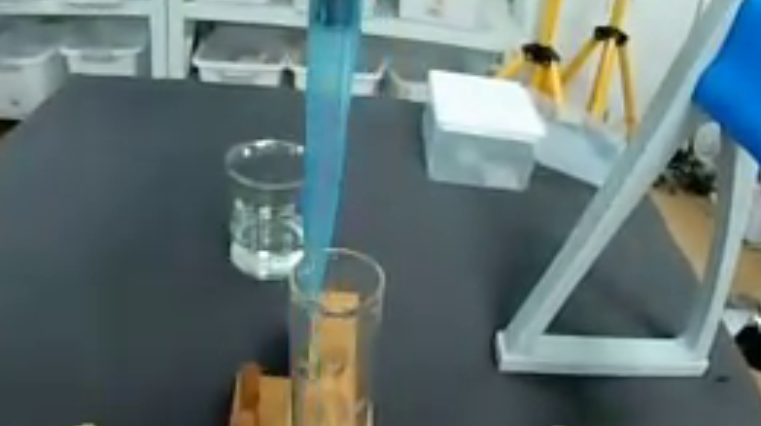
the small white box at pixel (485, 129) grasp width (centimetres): 11.3
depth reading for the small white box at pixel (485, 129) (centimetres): 55.0
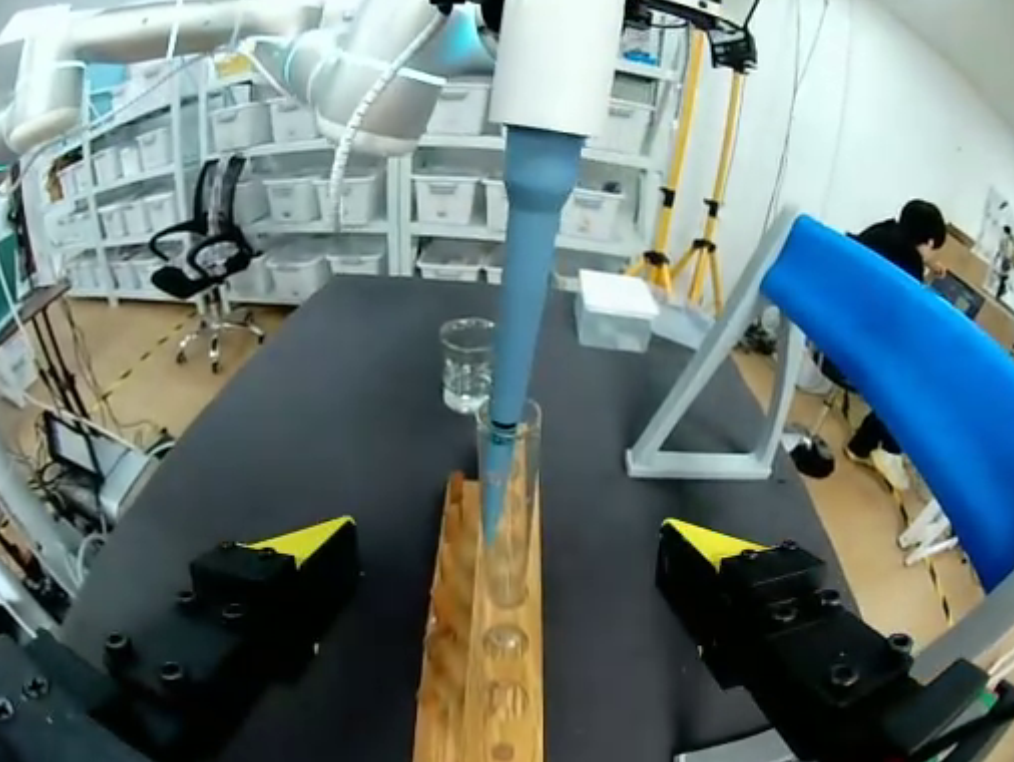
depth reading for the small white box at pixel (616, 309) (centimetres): 55.0
